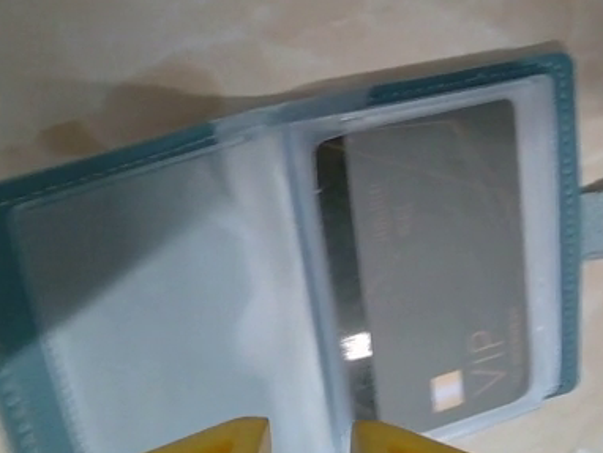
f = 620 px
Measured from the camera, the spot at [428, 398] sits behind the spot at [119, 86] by 3.3 cm.
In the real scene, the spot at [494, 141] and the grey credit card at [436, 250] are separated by 3.1 cm, point to point.
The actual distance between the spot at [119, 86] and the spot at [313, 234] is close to 5.5 cm.
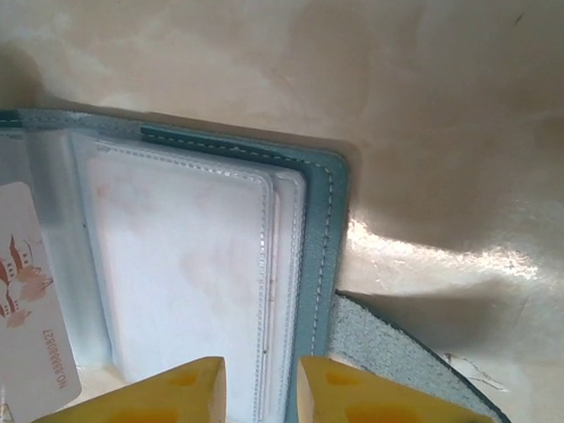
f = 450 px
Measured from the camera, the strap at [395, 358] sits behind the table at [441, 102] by 2.9 cm.
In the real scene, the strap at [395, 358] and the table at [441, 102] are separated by 6.9 cm, point to point.
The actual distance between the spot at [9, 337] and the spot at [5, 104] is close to 7.5 cm.
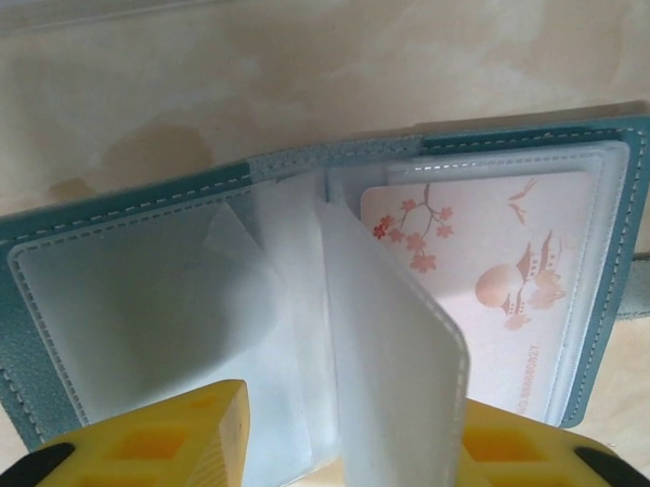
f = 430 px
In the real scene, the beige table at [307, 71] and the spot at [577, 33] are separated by 6.1 cm, point to point.
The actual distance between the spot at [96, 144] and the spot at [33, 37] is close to 2.4 cm.
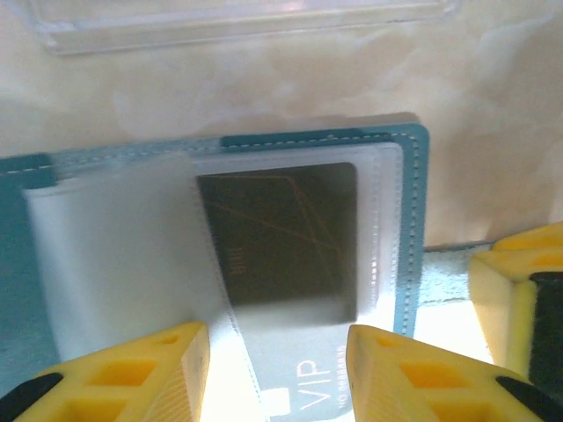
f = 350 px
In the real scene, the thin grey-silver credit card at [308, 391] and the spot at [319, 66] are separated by 10.3 cm, point to point.
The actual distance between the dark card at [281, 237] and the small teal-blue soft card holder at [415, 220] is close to 4.2 cm.
